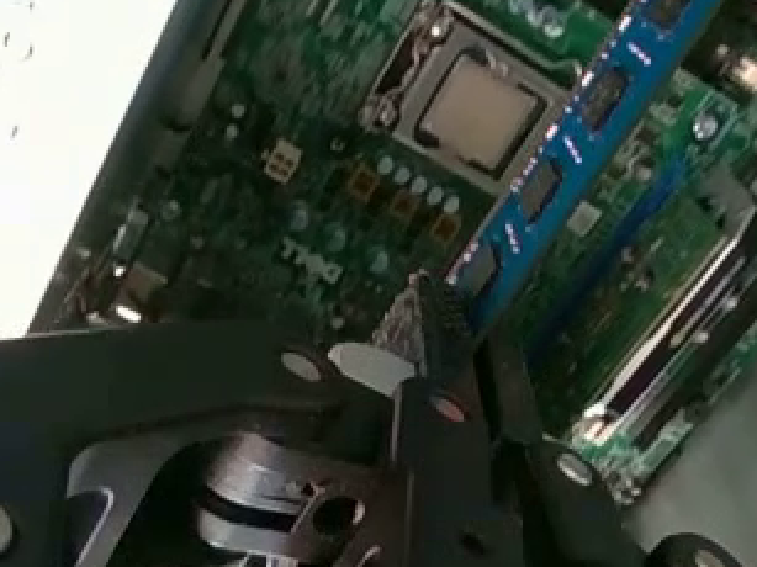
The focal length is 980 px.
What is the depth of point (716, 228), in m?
0.317
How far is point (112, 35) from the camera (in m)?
0.214
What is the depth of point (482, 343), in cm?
15.6
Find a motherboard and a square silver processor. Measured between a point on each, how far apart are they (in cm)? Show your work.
Motherboard: at (403, 53), depth ≈ 34.6 cm
Square silver processor: at (459, 94), depth ≈ 35.2 cm
Offset across the image ≈ 2.4 cm
Depth offset = 35.2 - 34.6 = 0.6 cm
Straight-line distance = √(offset across the image² + depth offset²) = √(2.4² + 0.6²) = 2.5 cm
